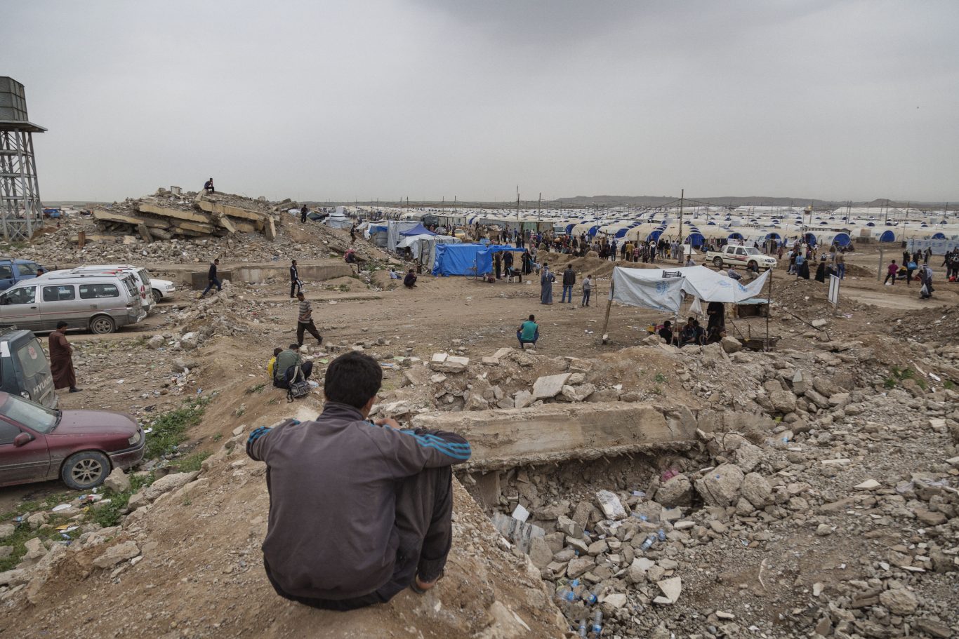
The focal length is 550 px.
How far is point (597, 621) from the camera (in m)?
5.039
